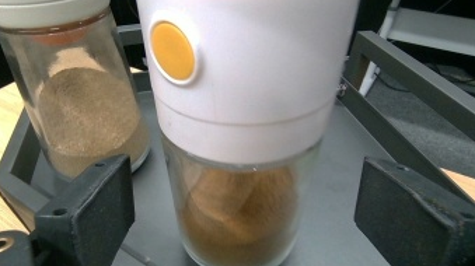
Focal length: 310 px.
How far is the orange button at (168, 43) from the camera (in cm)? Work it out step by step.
True size: about 1.6 cm
Endpoints: (159, 24), (186, 78)
Apparent size = sqrt((186 - 159)^2 + (78 - 24)^2) = 60 px
Distance = focal length * true size / apparent size = 310 * 1.6 / 60 = 8.3 cm
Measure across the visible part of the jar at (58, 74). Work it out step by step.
True size: about 5.9 cm
Endpoints: (18, 86), (123, 56)
Apparent size = sqrt((123 - 18)^2 + (86 - 56)^2) = 109 px
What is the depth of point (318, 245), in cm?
17.4
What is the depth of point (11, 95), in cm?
51.1
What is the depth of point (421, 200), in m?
0.071
